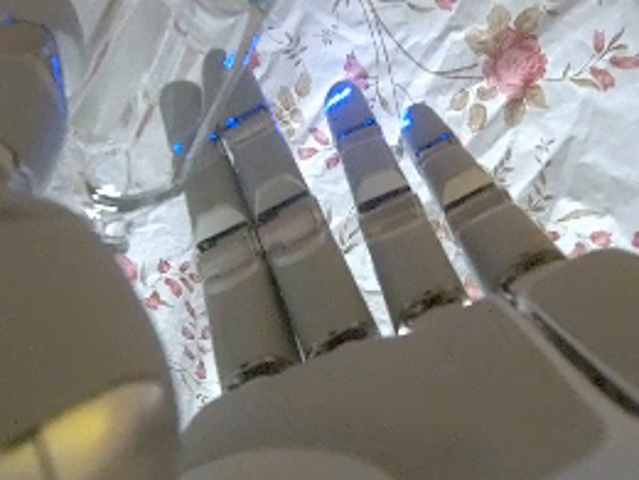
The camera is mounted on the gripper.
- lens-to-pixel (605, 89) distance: 19.1 in
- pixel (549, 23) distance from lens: 18.9 in
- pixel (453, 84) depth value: 20.4 in
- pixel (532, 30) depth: 19.1 in
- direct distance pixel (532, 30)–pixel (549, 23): 0.6 in
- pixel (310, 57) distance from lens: 21.5 in
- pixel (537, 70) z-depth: 19.4 in
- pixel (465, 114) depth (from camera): 20.6 in
